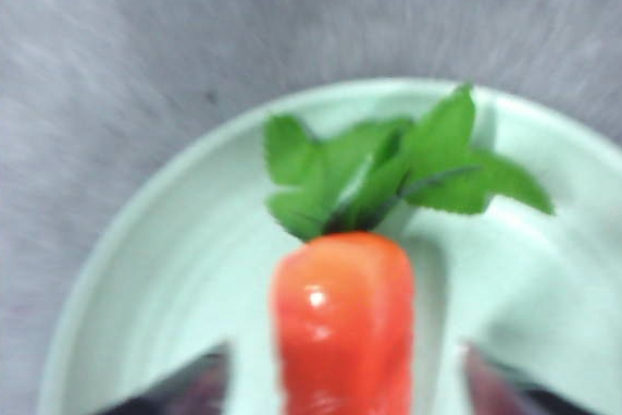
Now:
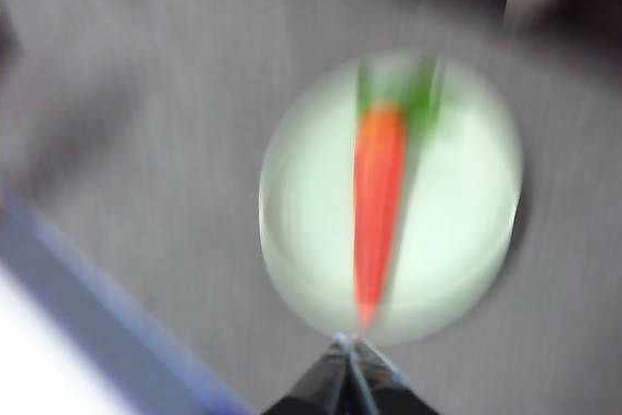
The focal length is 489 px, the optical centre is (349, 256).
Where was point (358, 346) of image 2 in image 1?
on the gripper
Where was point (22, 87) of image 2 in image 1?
out of view
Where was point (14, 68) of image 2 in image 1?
out of view
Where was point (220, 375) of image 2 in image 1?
out of view
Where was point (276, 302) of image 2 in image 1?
out of view
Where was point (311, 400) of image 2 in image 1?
on the gripper
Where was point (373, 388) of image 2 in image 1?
on the gripper
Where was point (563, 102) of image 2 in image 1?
out of view
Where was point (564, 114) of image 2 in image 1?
out of view
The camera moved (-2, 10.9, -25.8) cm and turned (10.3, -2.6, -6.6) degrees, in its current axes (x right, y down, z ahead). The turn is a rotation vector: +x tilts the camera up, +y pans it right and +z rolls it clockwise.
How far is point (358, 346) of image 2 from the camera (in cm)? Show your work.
Match in image 1: it moves with the camera, so can't triangulate
Estimated depth ≈ 12.3 cm
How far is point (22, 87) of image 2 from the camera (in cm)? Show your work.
Match in image 1: out of view, so can't triangulate
Estimated depth ≈ 54.9 cm
